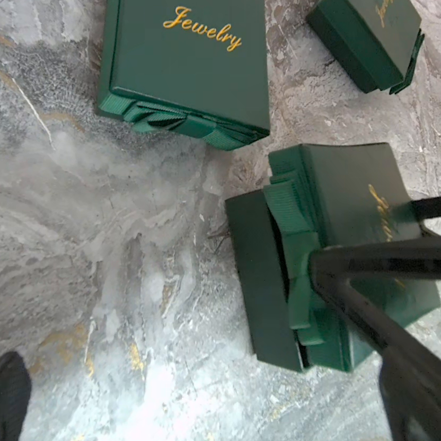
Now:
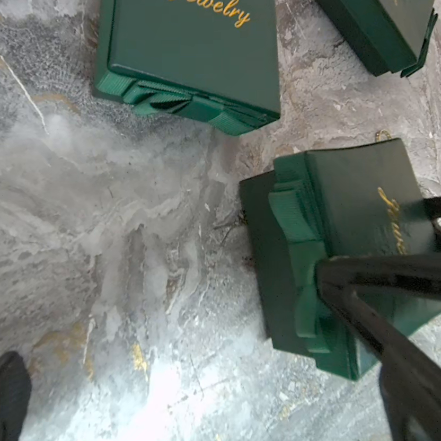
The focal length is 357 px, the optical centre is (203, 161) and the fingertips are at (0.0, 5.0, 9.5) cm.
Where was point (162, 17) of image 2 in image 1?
[160, 44]
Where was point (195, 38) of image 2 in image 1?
[190, 63]
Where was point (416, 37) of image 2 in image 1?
[403, 57]
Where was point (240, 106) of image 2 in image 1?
[231, 124]
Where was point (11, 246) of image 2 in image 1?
[20, 252]
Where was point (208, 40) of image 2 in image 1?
[202, 63]
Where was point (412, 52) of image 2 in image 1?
[398, 71]
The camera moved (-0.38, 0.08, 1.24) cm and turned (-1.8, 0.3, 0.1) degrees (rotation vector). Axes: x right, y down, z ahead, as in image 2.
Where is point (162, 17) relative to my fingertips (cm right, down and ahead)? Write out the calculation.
In image 1: (160, 44)
Lens distortion: small
Corrected for the turn = (160, 44) rotated by (1.8, -0.3, -0.1) degrees = (157, 31)
Disparity in y = 31 − 17 = 14 px
Pixels from centre = 31 − 161 = -130 px
Depth = (focal length × move down − pixels from centre × move ahead) / disparity = (357 × 0.08 − (-130) × 1.24) / 14 = (28.56 − (-161.2)) / 14 = 189.76 / 14 = 13.6 cm
Right of the camera ≈ -1.5 cm
Down from the camera ≈ -5.2 cm
Offset = (right, down, depth) − fingertips = (-1.5, -5.2, 13.6) − (0.0, 5.0, 9.5) = (-1.5, -10.2, 4.1) cm
If I closed now, would that point be between the fingertips? no
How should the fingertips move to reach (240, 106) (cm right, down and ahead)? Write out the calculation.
In image 1: (231, 124)
Lens distortion: small
Corrected for the turn = (231, 124) rotated by (1.8, -0.3, -0.1) degrees = (229, 113)
Disparity in x = 229 − 240 = -11 px
Pixels from centre = 229 − 203 = 26 px
Depth = (focal length × move right − pixels from centre × move ahead) / disparity = (357 × (-0.38) − 26 × 1.24) / (-11) = (-135.66 − 32.24) / (-11) = -167.9 / (-11) = 15.3 cm
Right of the camera ≈ 1.6 cm
Down from the camera ≈ -2.2 cm
Offset = (right, down, depth) − fingertips = (1.6, -2.2, 15.3) − (0.0, 5.0, 9.5) = (1.6, -7.2, 5.8) cm
If I closed now, would that point be between the fingertips? no
